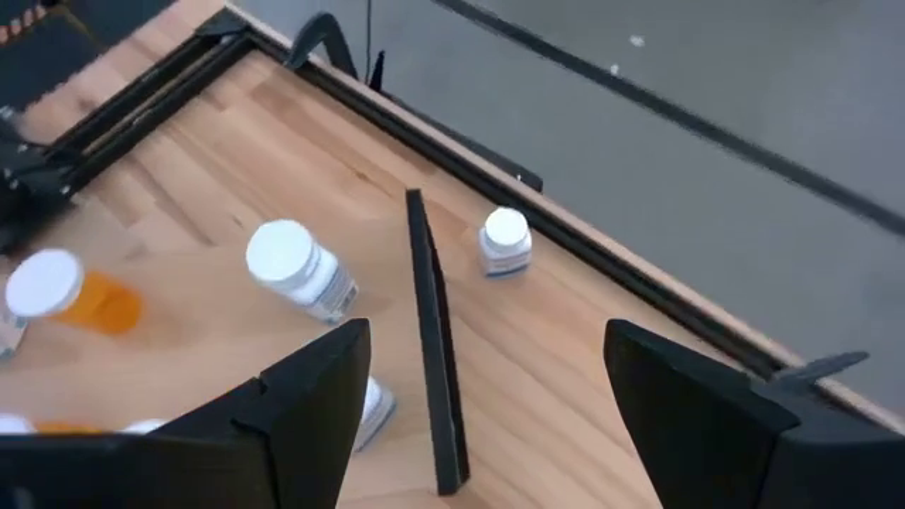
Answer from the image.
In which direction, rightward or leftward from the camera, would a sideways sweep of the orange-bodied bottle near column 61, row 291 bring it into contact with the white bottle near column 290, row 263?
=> Rightward.
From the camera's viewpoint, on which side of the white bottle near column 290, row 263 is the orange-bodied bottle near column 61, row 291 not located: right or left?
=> Right.
